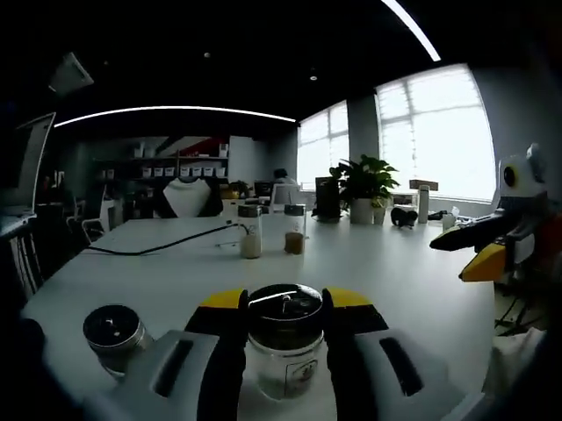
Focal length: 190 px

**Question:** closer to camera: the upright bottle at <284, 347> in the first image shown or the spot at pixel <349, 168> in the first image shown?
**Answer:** the upright bottle at <284, 347> in the first image shown

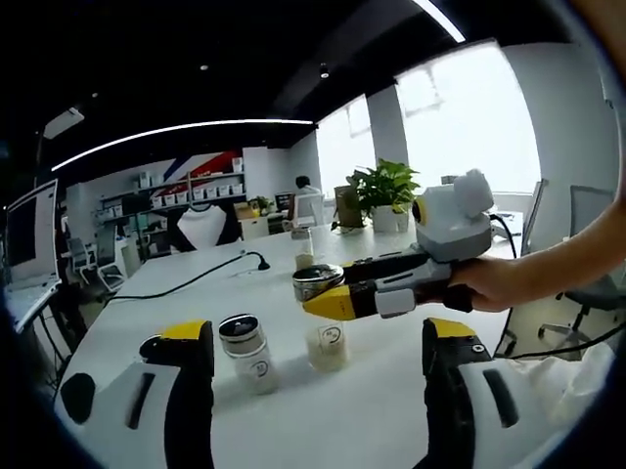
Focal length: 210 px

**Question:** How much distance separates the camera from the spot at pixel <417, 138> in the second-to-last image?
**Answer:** about 73.2 in

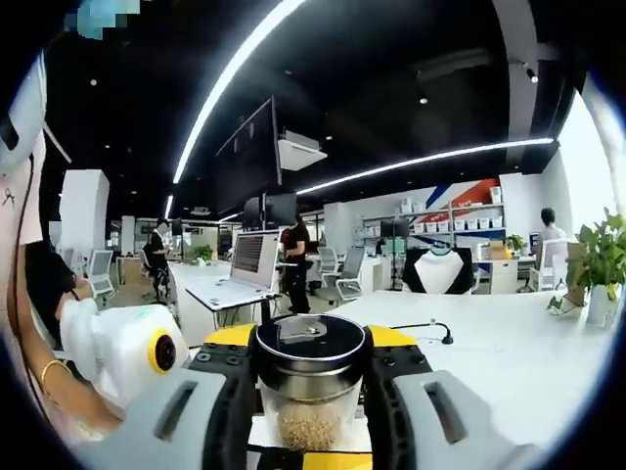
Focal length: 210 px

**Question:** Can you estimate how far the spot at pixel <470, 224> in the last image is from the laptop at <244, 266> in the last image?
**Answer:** about 188.6 in

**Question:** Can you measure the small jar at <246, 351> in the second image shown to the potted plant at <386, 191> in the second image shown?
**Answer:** about 34.7 in

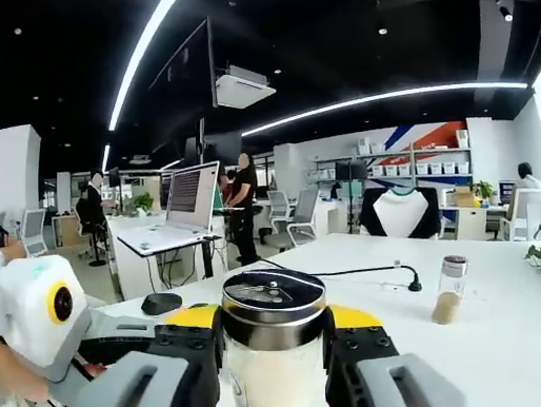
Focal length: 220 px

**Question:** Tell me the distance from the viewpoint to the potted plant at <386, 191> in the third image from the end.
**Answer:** about 35.3 in

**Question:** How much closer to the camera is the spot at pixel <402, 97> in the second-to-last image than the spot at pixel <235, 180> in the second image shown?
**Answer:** 103.6 in

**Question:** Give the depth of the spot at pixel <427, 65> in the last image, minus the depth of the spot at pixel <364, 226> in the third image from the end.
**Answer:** 43.3 in

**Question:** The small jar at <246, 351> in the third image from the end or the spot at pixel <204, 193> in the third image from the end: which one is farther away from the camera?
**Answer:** the spot at pixel <204, 193> in the third image from the end

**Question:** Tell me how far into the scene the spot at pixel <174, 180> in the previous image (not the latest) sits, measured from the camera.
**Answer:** about 159.4 in

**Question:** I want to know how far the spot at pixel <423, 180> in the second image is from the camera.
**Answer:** about 94.0 in

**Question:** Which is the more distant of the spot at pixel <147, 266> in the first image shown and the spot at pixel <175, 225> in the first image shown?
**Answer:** the spot at pixel <175, 225> in the first image shown

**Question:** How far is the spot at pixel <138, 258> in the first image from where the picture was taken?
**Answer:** about 12.6 in

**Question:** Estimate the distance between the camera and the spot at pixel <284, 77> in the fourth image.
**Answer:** about 126.9 in

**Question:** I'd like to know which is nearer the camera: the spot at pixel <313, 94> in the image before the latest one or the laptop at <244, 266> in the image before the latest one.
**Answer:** the laptop at <244, 266> in the image before the latest one

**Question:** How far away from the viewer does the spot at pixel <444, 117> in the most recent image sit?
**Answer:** about 139.4 in

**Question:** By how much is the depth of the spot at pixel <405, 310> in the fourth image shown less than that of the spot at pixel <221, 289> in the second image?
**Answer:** 4.3 in

